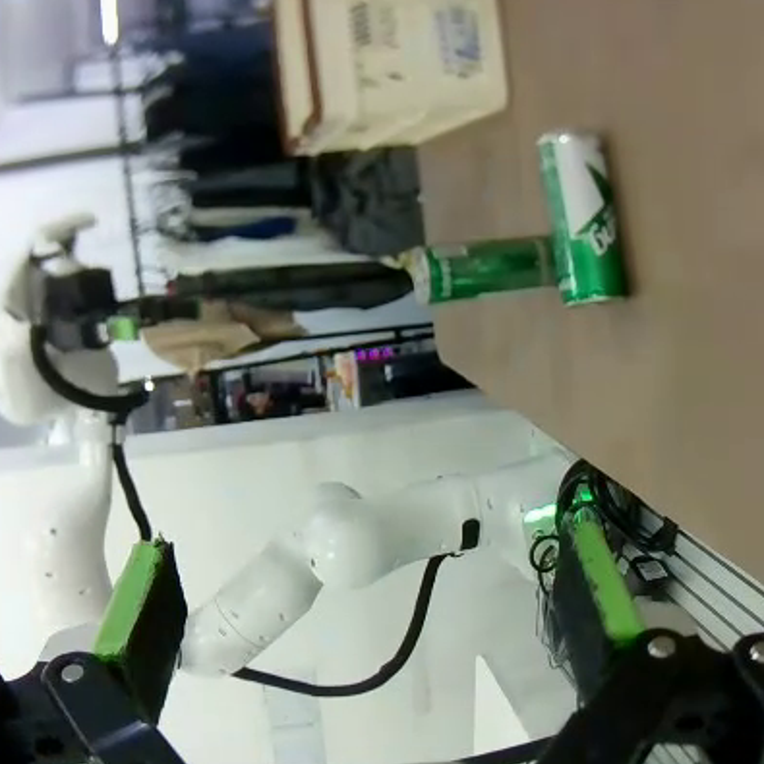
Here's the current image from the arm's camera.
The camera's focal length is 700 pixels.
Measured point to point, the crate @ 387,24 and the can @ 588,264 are 32 centimeters apart.
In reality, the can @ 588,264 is 5 centimeters wide.
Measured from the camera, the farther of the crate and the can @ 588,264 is the crate.
